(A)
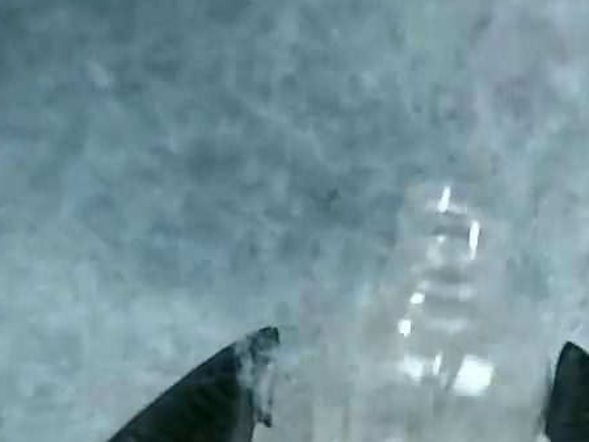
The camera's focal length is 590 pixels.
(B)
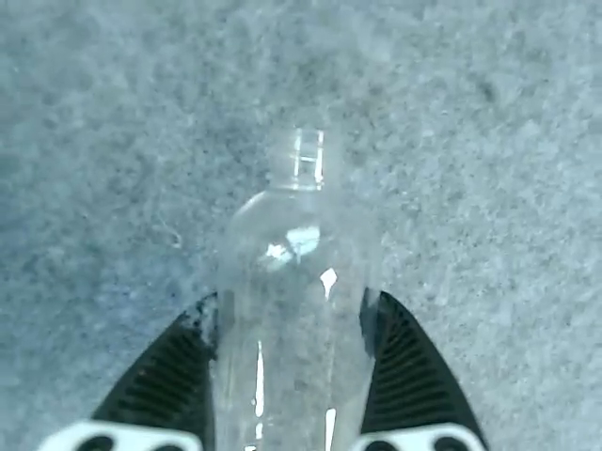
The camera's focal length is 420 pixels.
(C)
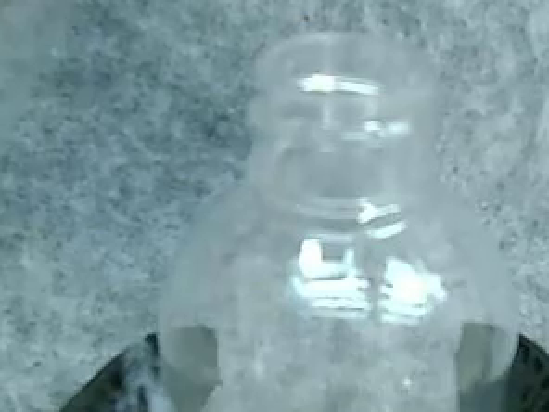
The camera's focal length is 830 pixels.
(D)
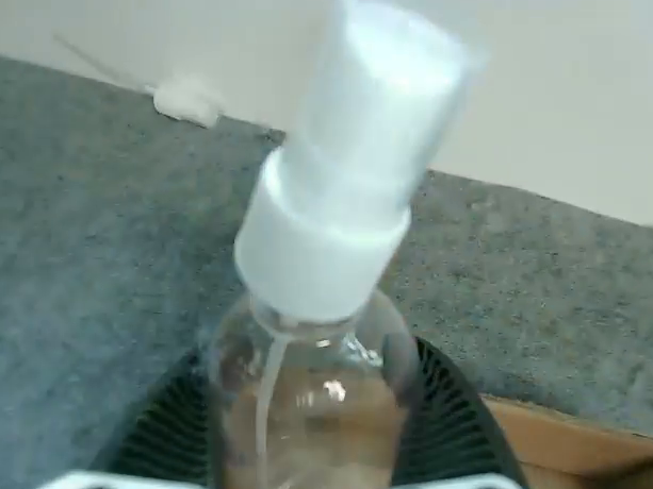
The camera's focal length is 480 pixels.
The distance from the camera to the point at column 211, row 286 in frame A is 128 mm.
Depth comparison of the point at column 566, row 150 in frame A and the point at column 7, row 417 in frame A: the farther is the point at column 7, row 417 in frame A.
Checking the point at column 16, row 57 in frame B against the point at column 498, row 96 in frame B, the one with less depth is the point at column 16, row 57 in frame B.
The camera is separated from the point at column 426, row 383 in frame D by 102 mm.
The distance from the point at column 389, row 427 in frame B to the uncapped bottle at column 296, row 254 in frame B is 64 mm.
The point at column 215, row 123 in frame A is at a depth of 114 mm.
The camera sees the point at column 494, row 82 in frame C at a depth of 153 mm.
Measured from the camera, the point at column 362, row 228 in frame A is 119 mm away.
